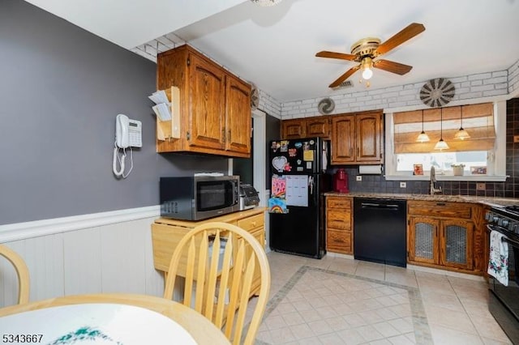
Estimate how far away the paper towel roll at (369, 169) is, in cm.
342.6
